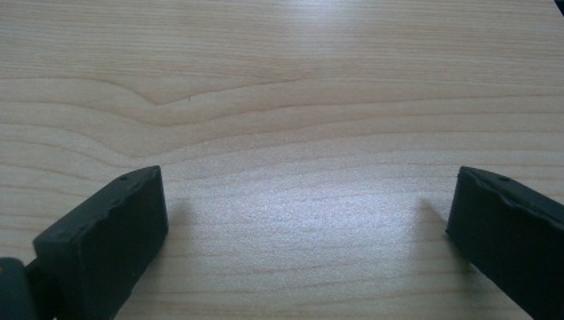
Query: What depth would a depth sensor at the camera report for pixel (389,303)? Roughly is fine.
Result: 10 cm
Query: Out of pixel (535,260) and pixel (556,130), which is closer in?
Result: pixel (535,260)
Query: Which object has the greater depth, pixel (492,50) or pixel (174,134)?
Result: pixel (492,50)
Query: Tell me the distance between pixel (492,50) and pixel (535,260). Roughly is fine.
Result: 14 cm
